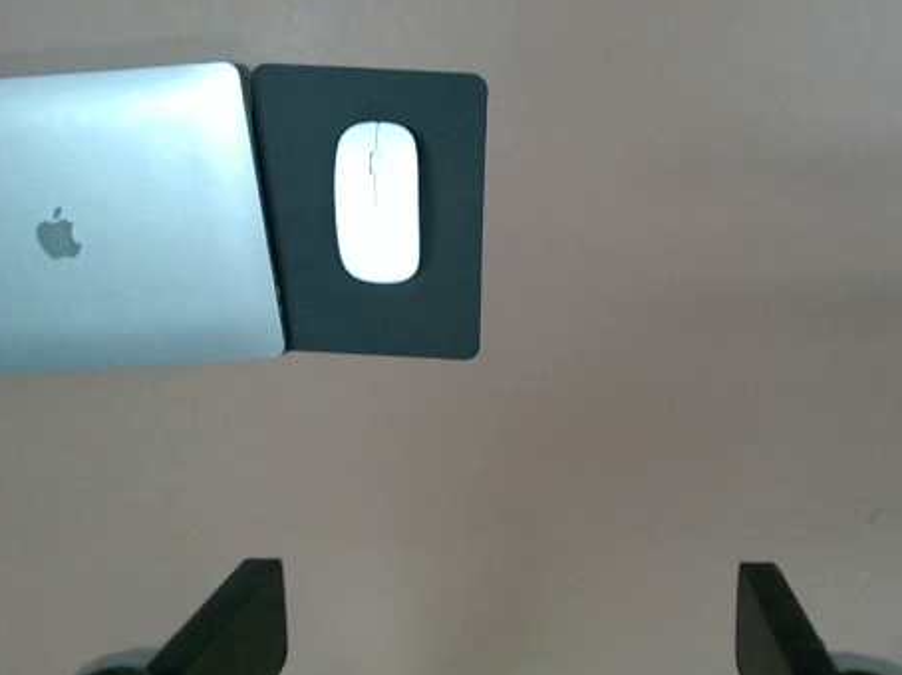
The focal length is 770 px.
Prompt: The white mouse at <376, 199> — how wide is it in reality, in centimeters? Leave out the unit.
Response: 5.9

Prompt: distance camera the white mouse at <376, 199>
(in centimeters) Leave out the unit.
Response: 54.2

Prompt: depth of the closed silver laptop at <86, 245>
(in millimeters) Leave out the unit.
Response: 555

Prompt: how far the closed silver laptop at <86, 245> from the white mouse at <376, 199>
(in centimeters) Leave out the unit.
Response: 21.7

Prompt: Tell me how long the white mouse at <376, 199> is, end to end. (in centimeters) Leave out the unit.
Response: 11.4

